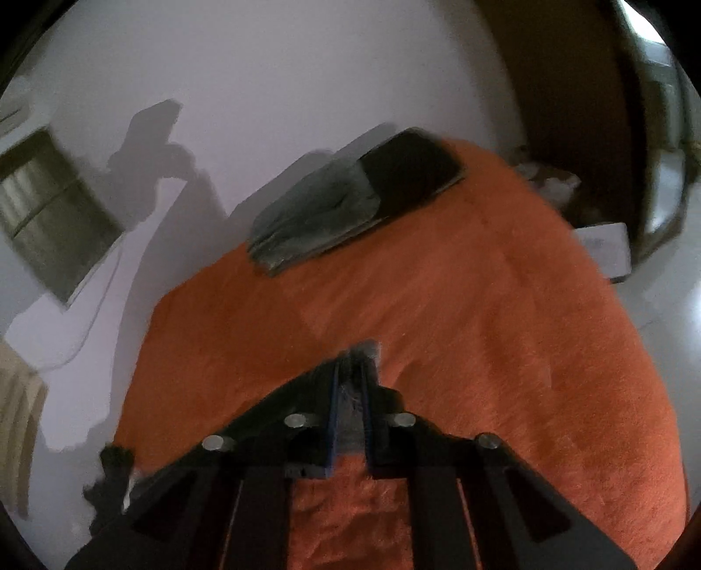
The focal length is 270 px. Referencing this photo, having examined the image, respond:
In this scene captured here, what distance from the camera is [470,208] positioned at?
0.506 metres

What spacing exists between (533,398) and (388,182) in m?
0.545

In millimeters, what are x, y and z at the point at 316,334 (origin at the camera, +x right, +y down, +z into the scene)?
(-60, 59, 463)

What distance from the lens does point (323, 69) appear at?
2.076 feet

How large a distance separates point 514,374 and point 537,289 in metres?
0.140

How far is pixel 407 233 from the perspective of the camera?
0.532m

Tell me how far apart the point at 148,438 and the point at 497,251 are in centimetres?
89.8

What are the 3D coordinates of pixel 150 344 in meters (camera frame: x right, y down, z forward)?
(-0.762, 0.169, 0.805)

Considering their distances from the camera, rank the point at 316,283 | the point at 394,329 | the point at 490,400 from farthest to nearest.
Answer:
the point at 316,283 > the point at 394,329 > the point at 490,400

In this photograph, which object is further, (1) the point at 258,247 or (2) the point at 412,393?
(1) the point at 258,247

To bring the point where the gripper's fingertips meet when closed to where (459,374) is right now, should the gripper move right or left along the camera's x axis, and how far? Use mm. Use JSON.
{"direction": "right", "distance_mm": 134}

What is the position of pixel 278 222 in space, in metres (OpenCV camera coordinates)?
(-0.179, -0.190, 0.631)

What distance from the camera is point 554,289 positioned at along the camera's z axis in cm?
31.6

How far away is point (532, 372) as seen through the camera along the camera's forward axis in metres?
0.266

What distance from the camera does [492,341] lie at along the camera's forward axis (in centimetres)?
31.8

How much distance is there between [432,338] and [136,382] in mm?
950

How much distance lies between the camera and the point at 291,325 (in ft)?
1.662

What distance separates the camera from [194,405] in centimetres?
48.2

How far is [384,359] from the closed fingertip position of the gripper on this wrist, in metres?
0.255

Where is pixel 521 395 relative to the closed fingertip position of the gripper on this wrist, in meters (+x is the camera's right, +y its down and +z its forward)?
(0.197, 0.075, 0.128)

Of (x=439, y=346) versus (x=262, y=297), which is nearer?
(x=439, y=346)

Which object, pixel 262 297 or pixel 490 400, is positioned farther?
pixel 262 297

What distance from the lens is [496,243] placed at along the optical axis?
1.374 ft

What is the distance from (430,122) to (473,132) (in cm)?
18.3

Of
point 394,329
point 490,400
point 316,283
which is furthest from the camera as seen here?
point 316,283

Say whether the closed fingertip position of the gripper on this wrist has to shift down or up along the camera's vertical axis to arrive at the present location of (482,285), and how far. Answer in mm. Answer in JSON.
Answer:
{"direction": "up", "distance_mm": 58}

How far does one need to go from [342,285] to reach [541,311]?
0.349 meters
